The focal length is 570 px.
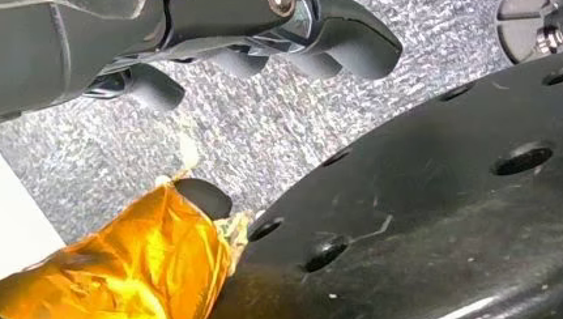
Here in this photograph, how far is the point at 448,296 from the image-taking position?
2.69 inches

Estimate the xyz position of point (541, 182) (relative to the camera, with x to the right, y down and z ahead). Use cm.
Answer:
(3.4, 0.3, 7.7)

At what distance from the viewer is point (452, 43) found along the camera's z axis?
608 mm

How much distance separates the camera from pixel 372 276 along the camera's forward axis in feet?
0.254

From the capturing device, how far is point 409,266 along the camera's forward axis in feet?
0.248

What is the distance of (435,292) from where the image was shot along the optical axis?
0.070 metres

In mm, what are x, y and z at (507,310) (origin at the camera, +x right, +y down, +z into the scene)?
(26, 18, 66)

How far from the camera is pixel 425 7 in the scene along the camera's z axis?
0.603 meters

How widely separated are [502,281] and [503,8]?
551 mm

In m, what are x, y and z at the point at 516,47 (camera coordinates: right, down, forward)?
(0.220, -0.103, 0.558)

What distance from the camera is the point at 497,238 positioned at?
0.071 m

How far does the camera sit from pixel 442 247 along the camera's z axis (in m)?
0.075

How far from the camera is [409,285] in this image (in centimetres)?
7.3
